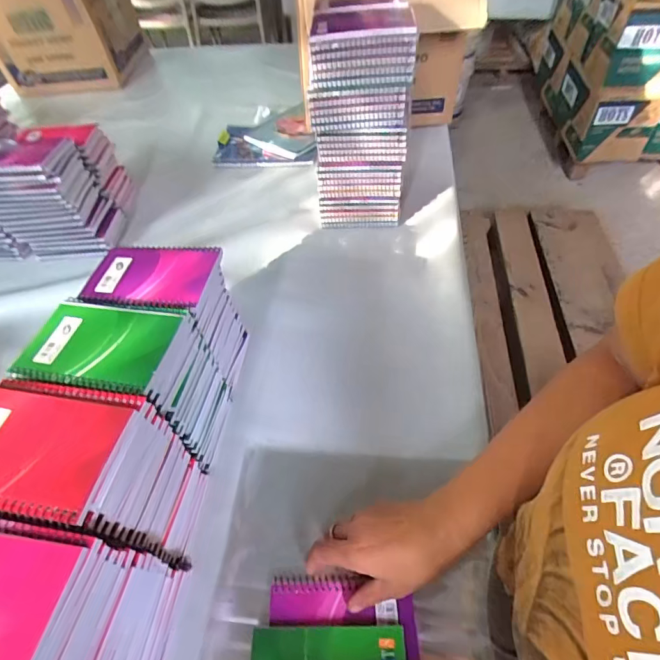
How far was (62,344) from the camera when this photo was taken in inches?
14.45

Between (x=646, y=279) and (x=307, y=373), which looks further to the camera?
(x=307, y=373)

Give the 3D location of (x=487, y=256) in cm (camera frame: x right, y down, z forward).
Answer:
(56.0, -26.4, 148.0)

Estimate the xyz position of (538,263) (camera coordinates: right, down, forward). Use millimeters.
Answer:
(753, -242, 1500)

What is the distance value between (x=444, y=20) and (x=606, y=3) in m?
1.35

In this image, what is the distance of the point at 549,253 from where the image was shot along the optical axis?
1526 mm

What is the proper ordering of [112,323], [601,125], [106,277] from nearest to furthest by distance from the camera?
1. [112,323]
2. [106,277]
3. [601,125]

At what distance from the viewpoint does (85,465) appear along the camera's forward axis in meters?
0.29

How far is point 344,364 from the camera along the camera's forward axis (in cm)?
54.2

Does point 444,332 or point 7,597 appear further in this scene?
point 444,332

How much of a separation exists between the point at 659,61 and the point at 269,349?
1919mm

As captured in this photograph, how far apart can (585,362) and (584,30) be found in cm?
200.9

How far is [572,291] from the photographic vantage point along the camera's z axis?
141.1 centimetres

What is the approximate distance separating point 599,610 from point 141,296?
41.6cm

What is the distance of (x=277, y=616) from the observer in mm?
373

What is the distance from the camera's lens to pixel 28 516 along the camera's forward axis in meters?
0.27

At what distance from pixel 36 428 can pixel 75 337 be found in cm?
9.5

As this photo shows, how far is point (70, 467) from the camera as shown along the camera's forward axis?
11.24 inches

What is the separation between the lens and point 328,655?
0.35m

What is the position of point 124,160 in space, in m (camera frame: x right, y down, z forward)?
(-0.468, -0.386, 0.943)

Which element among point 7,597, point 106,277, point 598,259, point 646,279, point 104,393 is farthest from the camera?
point 598,259

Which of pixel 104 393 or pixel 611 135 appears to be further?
pixel 611 135

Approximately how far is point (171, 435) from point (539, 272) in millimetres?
1447
